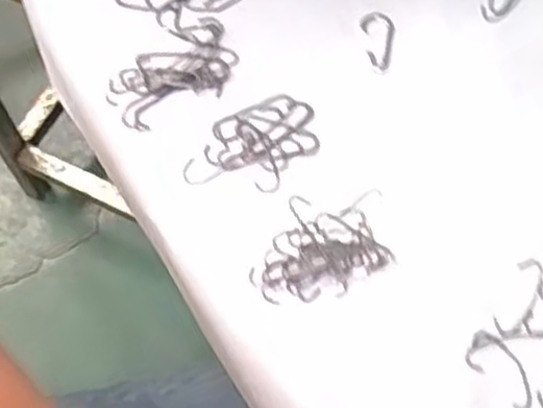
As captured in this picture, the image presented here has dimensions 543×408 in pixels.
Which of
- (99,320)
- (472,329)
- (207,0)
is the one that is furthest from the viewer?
(99,320)

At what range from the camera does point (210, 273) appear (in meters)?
0.382

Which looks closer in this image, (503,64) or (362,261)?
(362,261)

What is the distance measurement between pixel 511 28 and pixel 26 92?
1.138 metres

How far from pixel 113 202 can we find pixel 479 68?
81.1 cm

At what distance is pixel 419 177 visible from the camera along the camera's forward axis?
1.295 feet

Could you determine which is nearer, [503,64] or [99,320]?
[503,64]

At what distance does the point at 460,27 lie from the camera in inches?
17.01

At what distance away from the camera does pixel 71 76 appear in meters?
0.433

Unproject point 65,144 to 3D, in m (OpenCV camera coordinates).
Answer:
(-0.326, -0.094, 1.274)

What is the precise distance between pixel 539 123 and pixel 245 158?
0.508 ft

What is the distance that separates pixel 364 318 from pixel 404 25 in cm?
16.9

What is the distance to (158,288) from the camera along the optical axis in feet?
4.226

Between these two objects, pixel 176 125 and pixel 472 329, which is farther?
pixel 176 125

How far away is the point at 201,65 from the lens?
1.400 ft

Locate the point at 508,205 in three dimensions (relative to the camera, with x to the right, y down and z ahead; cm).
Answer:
(11.8, 0.1, 38.7)

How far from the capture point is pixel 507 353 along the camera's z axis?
357mm

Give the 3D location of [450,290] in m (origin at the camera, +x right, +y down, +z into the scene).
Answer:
(0.085, 0.041, 0.371)

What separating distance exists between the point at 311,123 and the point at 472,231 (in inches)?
3.96

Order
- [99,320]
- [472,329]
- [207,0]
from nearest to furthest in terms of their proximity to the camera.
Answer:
1. [472,329]
2. [207,0]
3. [99,320]

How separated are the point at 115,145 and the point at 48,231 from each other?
886 millimetres

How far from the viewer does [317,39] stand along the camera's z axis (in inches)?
16.95

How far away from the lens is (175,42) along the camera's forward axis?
435 mm
